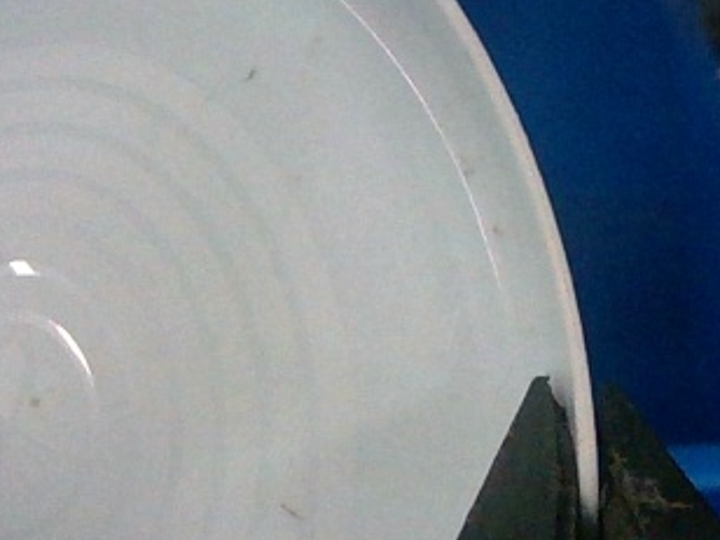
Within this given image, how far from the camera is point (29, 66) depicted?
14.1cm

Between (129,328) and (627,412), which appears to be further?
(129,328)

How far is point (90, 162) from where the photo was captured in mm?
135

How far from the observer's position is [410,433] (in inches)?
4.33

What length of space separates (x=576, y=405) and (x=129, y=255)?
0.224ft

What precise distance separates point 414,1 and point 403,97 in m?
0.014

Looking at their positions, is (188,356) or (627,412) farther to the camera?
(188,356)

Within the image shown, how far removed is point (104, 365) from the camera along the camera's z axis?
0.434ft

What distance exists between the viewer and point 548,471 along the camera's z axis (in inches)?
3.20

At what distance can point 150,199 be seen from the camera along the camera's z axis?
5.11 inches

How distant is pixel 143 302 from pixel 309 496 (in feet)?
0.113

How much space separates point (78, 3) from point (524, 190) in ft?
0.252

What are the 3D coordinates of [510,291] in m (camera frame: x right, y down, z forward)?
(0.016, 0.002, 0.096)

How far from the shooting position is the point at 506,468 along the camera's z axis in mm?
82

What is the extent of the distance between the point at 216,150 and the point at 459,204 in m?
0.038

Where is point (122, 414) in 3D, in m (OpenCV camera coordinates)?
(-0.031, 0.019, 0.131)

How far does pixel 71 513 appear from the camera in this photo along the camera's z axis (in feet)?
0.436

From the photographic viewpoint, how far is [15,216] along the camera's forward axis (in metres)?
0.142

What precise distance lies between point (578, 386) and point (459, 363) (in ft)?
0.057

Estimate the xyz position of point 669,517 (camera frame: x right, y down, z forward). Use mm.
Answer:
(25, 20, 76)
